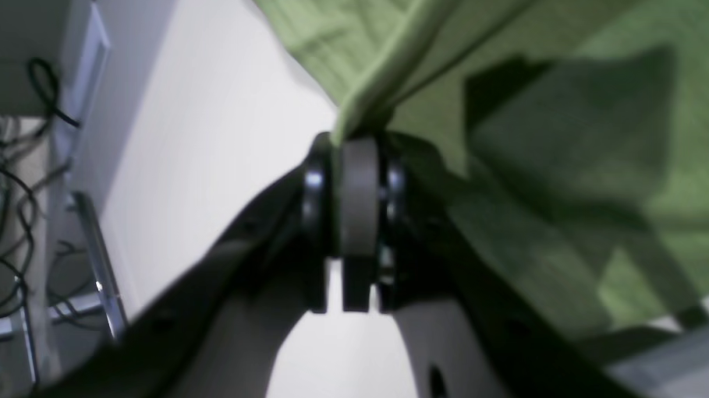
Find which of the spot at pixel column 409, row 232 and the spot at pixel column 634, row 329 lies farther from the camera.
the spot at pixel column 634, row 329
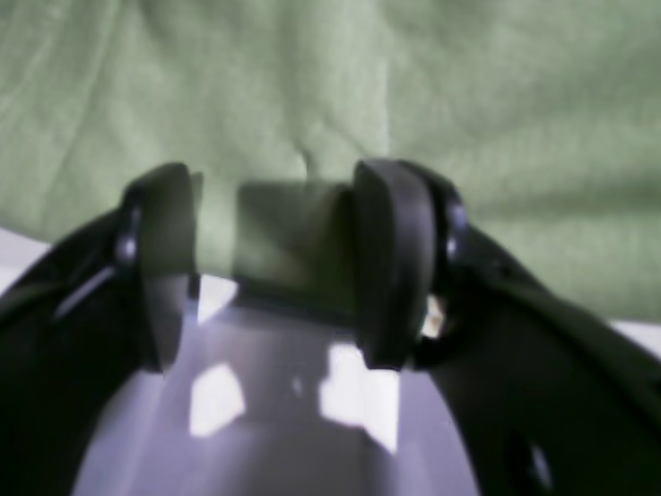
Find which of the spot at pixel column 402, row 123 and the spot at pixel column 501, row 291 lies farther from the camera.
the spot at pixel column 402, row 123
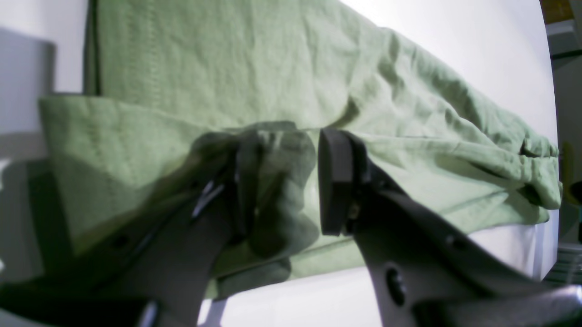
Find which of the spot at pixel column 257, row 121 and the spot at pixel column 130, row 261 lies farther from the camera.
the spot at pixel column 257, row 121
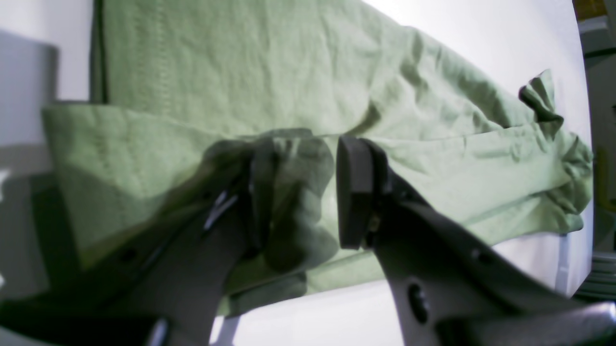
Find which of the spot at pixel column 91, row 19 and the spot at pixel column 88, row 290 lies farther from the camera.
the spot at pixel column 91, row 19
